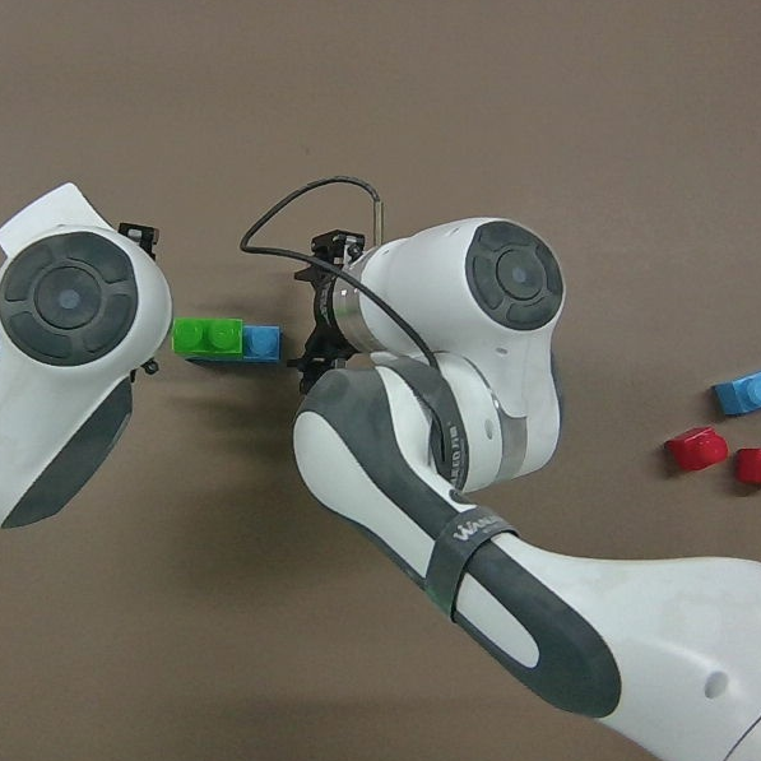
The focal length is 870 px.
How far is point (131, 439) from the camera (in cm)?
84.6
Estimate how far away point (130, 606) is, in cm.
83.0
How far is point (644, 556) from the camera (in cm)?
83.7
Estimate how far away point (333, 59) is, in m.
0.889
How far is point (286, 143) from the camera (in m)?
0.883
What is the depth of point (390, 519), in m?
0.493
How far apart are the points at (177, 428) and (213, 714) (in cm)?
26.9
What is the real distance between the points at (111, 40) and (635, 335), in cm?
60.3
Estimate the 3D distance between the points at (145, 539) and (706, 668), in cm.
56.1
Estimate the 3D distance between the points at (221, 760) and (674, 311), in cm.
61.2
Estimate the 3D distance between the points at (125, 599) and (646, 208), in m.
0.641
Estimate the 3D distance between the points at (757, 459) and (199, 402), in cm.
52.8
